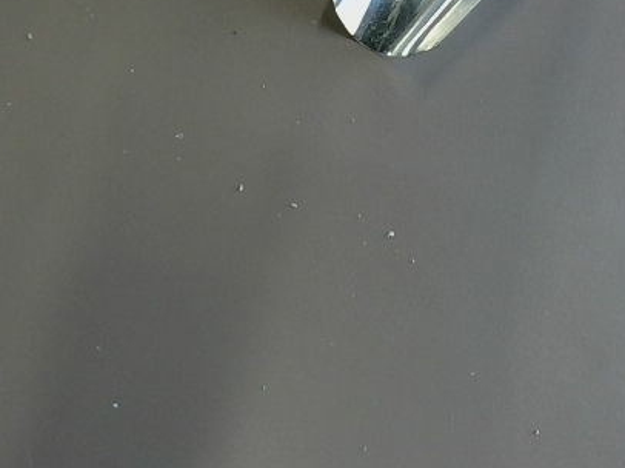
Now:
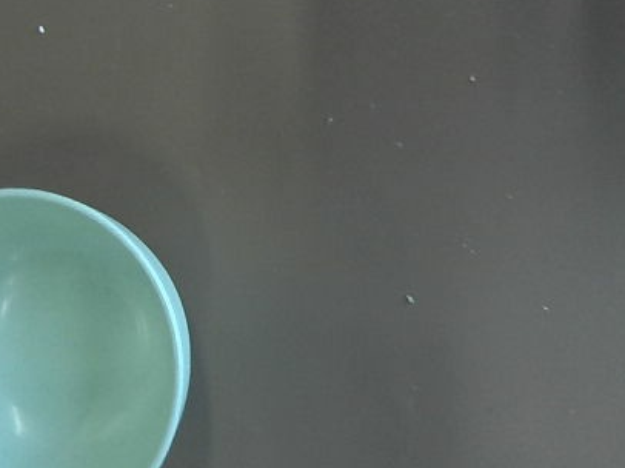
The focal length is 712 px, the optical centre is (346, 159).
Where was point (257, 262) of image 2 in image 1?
out of view
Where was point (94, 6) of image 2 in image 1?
out of view
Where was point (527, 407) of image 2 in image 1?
[92, 140]
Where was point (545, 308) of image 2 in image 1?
[132, 71]
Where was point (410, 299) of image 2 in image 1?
[30, 36]
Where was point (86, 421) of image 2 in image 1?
out of view
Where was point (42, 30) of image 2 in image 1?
out of view
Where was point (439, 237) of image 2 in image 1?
out of view
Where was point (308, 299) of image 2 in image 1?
out of view
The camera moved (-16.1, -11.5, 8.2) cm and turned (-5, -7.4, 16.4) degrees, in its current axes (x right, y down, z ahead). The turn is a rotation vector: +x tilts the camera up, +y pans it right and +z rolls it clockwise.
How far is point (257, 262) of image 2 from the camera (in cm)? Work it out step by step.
Match in image 1: out of view, so can't triangulate
Estimated depth ≈ 31.7 cm
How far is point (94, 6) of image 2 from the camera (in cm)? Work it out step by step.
Match in image 1: out of view, so can't triangulate
Estimated depth ≈ 33.3 cm
